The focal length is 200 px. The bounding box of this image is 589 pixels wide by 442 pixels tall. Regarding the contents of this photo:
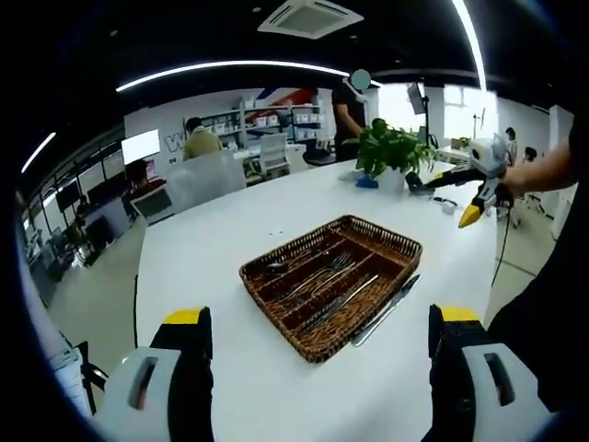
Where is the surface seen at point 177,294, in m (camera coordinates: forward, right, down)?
(0.375, -0.334, 0.169)

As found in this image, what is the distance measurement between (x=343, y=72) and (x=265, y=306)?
5.594m

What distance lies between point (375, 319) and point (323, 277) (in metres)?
0.149

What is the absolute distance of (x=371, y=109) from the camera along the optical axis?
5.105 m

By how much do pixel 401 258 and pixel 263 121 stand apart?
217.05 inches

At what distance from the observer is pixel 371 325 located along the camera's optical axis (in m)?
0.299

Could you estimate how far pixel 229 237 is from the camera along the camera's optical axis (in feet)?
1.992

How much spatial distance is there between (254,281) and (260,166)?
2.604 metres

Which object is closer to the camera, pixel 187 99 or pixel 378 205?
pixel 378 205

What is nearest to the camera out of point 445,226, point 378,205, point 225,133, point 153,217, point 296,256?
point 296,256

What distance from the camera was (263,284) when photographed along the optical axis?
1.334 feet

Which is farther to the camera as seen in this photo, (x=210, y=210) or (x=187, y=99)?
(x=187, y=99)

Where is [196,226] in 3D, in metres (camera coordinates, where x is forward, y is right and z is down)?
(0.697, -0.473, 0.003)

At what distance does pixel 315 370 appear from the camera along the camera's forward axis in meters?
0.236

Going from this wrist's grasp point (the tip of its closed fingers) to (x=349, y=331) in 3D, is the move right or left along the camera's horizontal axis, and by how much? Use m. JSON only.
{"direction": "right", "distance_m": 0.060}

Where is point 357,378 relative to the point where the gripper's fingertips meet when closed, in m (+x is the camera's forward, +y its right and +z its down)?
(0.092, 0.071, 0.174)

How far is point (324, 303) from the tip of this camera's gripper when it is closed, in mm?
238

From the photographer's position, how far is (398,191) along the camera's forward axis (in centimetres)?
84.8

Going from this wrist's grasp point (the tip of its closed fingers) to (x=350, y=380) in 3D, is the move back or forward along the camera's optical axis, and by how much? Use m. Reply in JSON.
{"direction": "forward", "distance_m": 0.090}

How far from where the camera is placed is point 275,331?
0.305m

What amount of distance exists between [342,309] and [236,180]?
103.5cm

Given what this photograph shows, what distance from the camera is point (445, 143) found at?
375.7cm

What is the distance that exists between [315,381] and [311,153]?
7.074 ft

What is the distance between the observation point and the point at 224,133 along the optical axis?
4.484 m

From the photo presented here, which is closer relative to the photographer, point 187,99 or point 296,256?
point 296,256

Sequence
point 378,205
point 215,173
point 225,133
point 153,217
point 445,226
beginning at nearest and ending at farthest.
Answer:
point 445,226, point 378,205, point 215,173, point 153,217, point 225,133

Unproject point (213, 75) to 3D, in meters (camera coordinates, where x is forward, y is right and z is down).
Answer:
(3.305, -2.459, -3.783)
